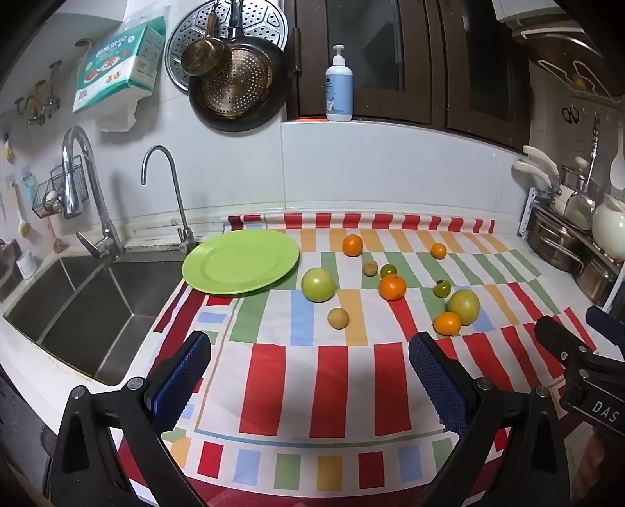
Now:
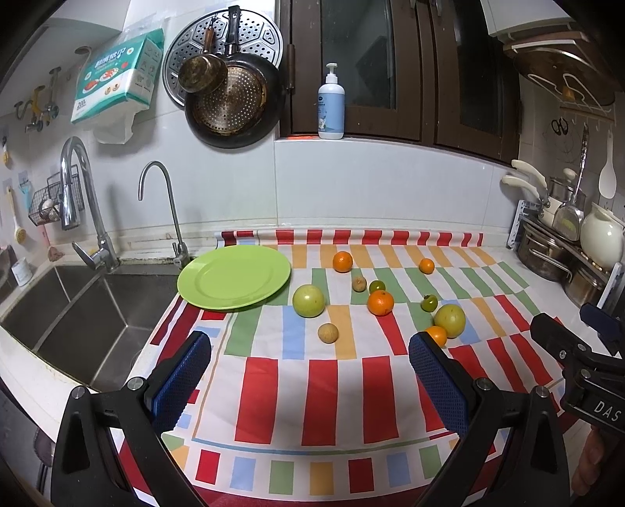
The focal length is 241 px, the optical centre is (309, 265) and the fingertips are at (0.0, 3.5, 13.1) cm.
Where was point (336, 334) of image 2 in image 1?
[347, 319]
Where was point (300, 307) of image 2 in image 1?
[309, 292]
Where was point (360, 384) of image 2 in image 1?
[371, 372]
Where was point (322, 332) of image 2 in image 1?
[332, 317]
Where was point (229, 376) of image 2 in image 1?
[233, 364]
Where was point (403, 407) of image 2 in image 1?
[415, 397]
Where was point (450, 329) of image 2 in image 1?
[464, 315]
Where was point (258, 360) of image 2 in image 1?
[264, 347]
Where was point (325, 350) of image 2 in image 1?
[335, 336]
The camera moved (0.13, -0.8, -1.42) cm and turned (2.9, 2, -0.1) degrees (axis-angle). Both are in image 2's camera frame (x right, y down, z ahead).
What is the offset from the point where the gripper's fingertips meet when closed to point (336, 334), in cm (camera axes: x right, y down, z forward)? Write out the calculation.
Same point in image 1: (347, 319)
Lens distortion: small
Corrected for the turn = (347, 319) rotated by (-2.9, -2, 0.1) degrees = (339, 332)
Parallax in x = 339 - 336 = 3 px, too small to triangulate
Depth by eye ~ 31.7 cm
Right of the camera ~ 3.7 cm
Down from the camera ~ 9.4 cm
Offset = (right, down, depth) - fingertips = (3.7, 9.4, 31.7) - (0.0, 3.5, 13.1) = (3.7, 5.9, 18.6) cm
Between the fingers? no
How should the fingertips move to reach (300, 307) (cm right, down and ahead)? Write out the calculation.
Same point in image 1: (309, 292)
Lens distortion: small
Corrected for the turn = (309, 292) rotated by (-2.9, -2, 0.1) degrees = (300, 304)
Parallax in y = 304 - 307 = -3 px, too small to triangulate
Depth by eye ~ 35.0 cm
Right of the camera ~ -1.4 cm
Down from the camera ~ 6.3 cm
Offset = (right, down, depth) - fingertips = (-1.4, 6.3, 35.0) - (0.0, 3.5, 13.1) = (-1.4, 2.8, 21.9) cm
Between the fingers? no
